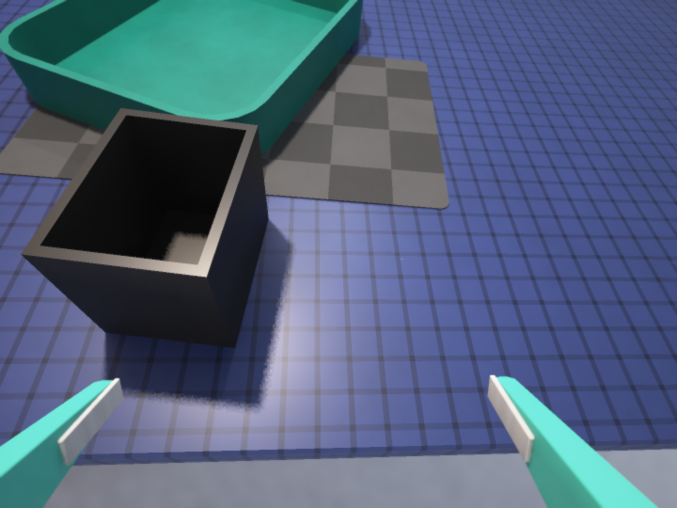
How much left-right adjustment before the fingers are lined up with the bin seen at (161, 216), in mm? About 114 millimeters left.
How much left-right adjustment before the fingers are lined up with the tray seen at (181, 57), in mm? About 147 millimeters left.
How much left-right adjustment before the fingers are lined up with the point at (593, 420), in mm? About 153 millimeters right.
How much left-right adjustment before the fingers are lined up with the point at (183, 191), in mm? About 95 millimeters left.
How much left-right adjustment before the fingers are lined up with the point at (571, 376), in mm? About 148 millimeters right.
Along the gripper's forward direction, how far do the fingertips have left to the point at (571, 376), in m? Around 0.11 meters to go.
